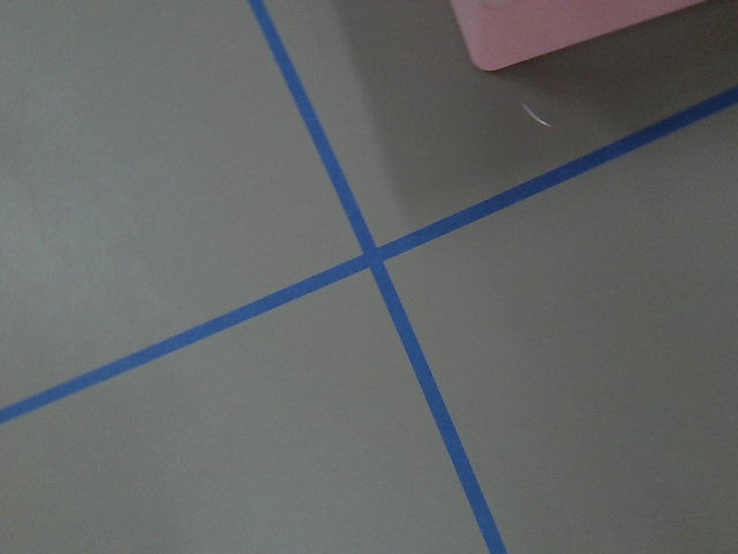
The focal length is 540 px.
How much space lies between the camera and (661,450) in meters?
0.323

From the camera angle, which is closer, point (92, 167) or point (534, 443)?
point (534, 443)

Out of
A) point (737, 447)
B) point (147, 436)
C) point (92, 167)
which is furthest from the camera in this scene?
point (92, 167)

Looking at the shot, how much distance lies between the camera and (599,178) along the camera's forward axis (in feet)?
1.124

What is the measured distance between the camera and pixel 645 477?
0.323m

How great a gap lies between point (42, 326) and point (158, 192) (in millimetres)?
125

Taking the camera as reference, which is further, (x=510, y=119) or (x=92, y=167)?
(x=92, y=167)

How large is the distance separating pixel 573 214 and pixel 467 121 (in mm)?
91

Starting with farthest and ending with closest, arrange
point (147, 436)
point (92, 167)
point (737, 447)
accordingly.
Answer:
point (92, 167) → point (147, 436) → point (737, 447)

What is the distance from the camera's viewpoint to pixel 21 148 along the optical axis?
1.288 ft

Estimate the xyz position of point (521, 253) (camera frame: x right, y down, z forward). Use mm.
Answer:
(98, -17, 344)

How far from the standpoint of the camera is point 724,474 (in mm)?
318

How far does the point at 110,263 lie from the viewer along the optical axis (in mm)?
375

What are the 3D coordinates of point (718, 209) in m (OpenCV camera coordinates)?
(0.217, -0.044, 0.332)

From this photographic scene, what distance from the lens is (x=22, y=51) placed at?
401 mm

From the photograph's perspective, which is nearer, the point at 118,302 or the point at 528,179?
the point at 528,179

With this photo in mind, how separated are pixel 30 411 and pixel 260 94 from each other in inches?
10.74

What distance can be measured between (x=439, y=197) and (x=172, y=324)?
0.656ft

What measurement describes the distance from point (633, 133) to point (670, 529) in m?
0.244

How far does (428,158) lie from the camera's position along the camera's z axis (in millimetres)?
356

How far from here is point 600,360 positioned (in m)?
0.332

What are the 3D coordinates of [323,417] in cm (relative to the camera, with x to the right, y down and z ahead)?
(-3.0, 8.9, 34.9)

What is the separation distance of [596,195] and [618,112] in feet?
0.184
